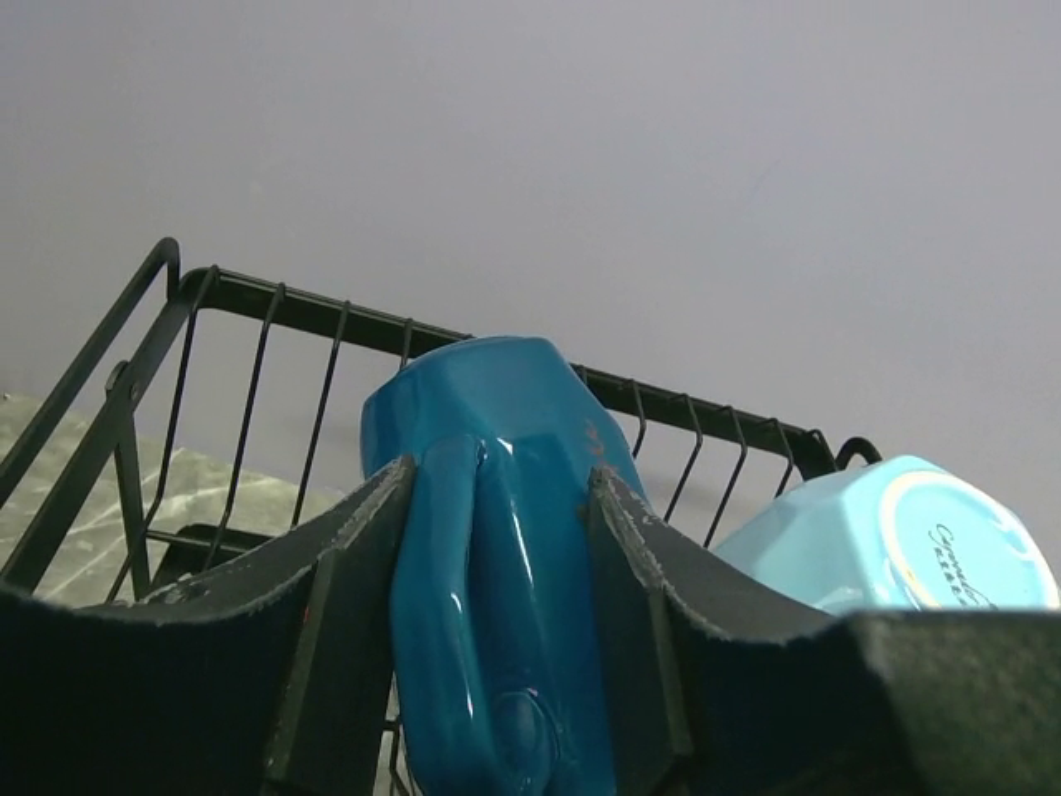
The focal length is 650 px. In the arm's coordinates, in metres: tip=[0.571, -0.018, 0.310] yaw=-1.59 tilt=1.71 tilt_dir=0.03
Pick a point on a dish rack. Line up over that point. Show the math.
Dish rack: at (343, 324)
Where the gripper would land: (502, 479)
Error right in the image ≈ -0.050 m
Error up in the image ≈ 0.101 m
Image right, in the arm's axes = (cos(yaw), sin(yaw)) = (cos(-1.59), sin(-1.59)) = (-0.019, -1.000)
Image up, in the arm's axes = (-sin(yaw), cos(yaw)) = (1.000, -0.019)
Move = error right · image right + error up · image up = -0.050 · (-0.019, -1.000) + 0.101 · (1.000, -0.019) = (0.102, 0.048) m
Target = tip + move = (0.571, -0.018) + (0.102, 0.048) = (0.673, 0.030) m
Distance to move = √(0.102² + 0.048²) = 0.113 m
Already lined up (within 0.02 m)? 0.113 ≥ 0.02, so no
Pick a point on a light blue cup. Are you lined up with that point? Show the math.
Light blue cup: at (889, 534)
Where the gripper would land: (502, 479)
Error right in the image ≈ 0.092 m
Error up in the image ≈ -0.003 m
Image right, in the arm's axes = (cos(yaw), sin(yaw)) = (cos(-1.59), sin(-1.59)) = (-0.019, -1.000)
Image up, in the arm's axes = (-sin(yaw), cos(yaw)) = (1.000, -0.019)
Move = error right · image right + error up · image up = 0.092 · (-0.019, -1.000) + (-0.003) · (1.000, -0.019) = (-0.005, -0.092) m
Target = tip + move = (0.571, -0.018) + (-0.005, -0.092) = (0.566, -0.110) m
Distance to move = √((-0.005)² + (-0.092)²) = 0.092 m
Lined up (within 0.02 m)? 0.092 ≥ 0.02, so no
